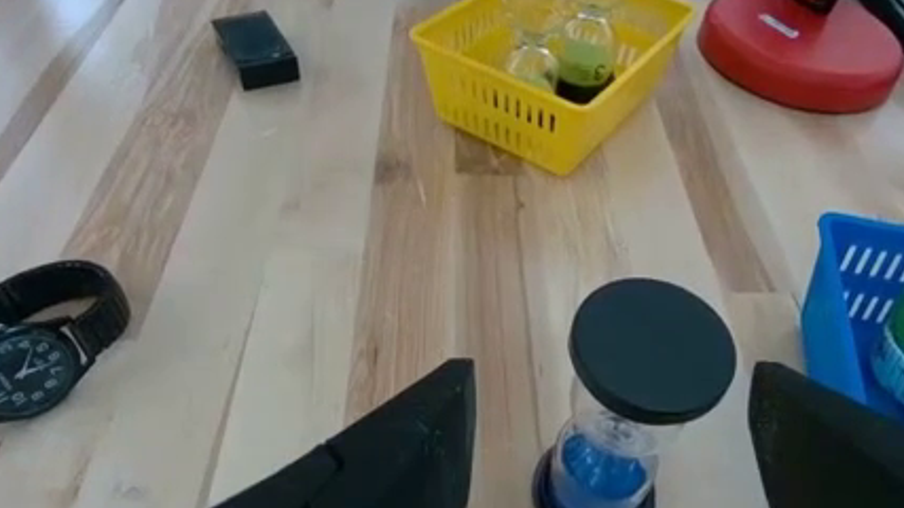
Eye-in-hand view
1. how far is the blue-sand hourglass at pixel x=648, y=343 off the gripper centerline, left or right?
right 1.6 cm
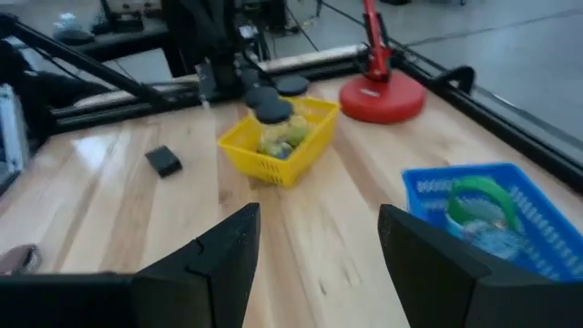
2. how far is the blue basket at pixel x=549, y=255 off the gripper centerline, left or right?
right 20.7 cm
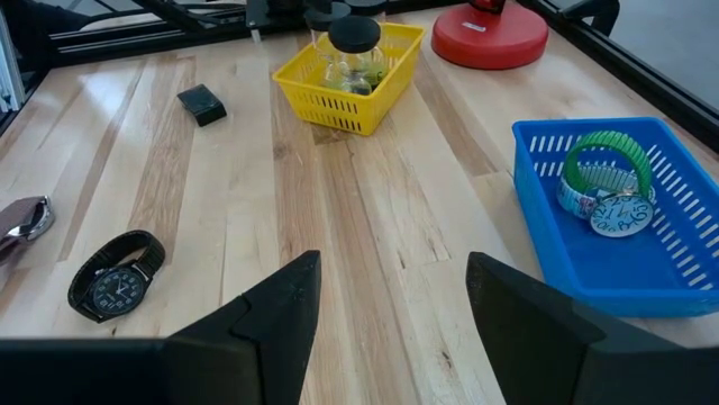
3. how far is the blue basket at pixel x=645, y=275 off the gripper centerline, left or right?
right 19.0 cm
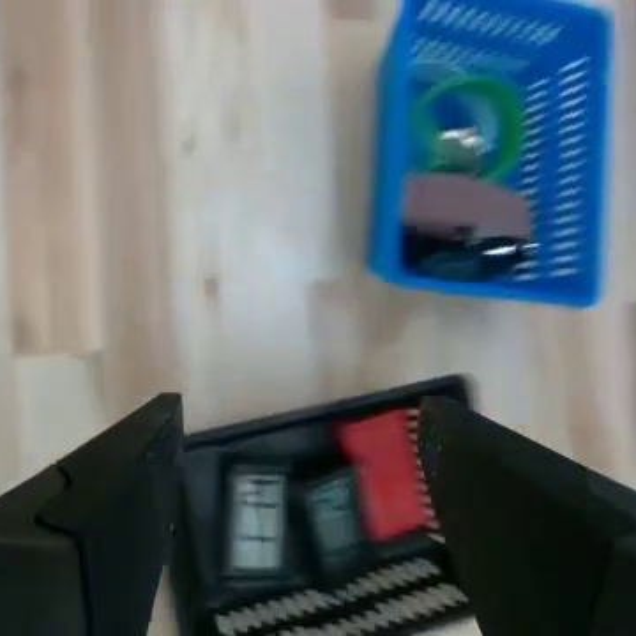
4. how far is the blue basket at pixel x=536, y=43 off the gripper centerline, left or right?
right 14.4 cm
